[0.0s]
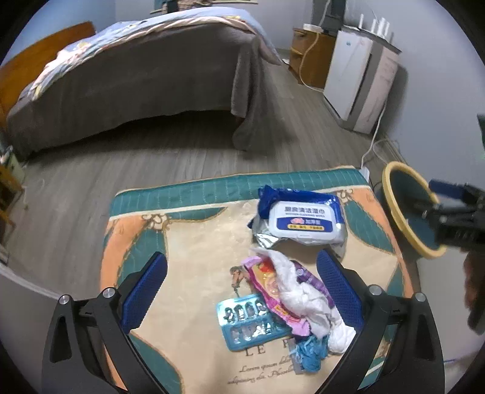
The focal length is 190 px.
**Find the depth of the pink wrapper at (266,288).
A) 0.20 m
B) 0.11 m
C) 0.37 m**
A

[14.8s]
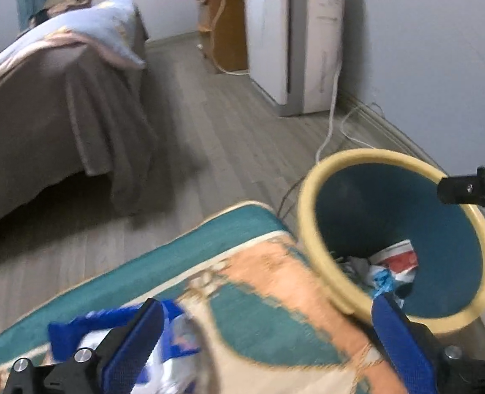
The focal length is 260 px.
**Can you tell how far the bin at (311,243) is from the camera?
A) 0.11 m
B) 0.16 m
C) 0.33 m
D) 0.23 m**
D

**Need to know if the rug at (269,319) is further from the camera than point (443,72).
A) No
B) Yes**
A

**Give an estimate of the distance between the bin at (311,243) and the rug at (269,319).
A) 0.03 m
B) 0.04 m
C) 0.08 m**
C

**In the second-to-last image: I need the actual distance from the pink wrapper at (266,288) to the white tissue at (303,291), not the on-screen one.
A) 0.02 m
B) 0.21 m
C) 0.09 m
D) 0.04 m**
D

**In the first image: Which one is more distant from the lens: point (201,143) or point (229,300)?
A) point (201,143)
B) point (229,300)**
A

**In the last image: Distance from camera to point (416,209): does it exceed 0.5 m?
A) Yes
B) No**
B

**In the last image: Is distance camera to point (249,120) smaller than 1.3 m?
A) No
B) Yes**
B

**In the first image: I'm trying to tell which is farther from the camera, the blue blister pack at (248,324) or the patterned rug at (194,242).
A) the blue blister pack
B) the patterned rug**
B

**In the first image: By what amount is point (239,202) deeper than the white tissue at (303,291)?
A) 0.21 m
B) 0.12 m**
B

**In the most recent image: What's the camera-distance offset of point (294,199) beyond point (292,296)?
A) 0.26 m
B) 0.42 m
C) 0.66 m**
B

